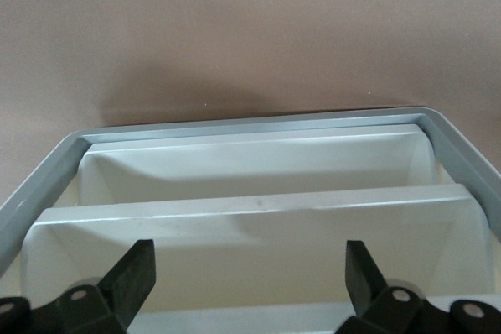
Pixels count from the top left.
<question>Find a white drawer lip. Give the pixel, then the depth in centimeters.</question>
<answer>column 250, row 207, 18.1 cm</answer>
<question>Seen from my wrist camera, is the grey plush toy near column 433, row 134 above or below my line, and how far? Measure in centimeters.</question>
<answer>No grey plush toy in view.</answer>
